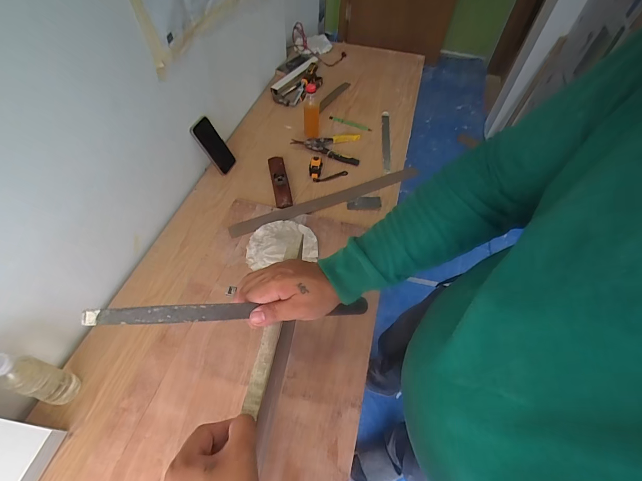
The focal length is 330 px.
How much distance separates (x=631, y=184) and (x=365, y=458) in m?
1.182

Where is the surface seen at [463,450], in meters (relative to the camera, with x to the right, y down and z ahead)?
(0.112, 0.166, 0.257)

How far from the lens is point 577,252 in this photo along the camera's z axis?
0.194 metres

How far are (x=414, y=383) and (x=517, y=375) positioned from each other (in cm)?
13.0

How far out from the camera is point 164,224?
0.901 m

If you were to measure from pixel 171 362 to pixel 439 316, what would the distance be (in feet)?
1.890

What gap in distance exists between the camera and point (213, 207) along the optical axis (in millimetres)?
968

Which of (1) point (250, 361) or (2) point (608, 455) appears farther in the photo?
(1) point (250, 361)

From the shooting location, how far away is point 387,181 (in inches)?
40.08

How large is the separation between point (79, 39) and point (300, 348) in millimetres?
1062

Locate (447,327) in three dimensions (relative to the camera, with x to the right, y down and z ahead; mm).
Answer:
(120, 82, 309)

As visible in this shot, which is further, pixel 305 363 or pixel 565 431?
pixel 305 363

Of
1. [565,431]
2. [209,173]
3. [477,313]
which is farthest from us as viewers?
[209,173]

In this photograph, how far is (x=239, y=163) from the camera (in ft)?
3.473

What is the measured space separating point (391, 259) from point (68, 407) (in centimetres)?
69.7

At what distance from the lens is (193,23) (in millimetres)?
827

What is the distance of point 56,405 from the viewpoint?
63.2 centimetres

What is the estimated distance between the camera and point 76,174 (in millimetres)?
717

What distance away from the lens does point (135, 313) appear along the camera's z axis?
12.47 inches

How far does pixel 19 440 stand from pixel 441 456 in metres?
0.658

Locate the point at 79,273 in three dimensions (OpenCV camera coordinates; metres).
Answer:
(-0.543, 0.075, 0.734)

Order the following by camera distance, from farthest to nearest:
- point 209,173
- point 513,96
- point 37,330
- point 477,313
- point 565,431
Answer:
1. point 513,96
2. point 209,173
3. point 37,330
4. point 477,313
5. point 565,431

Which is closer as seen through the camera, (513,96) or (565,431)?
(565,431)
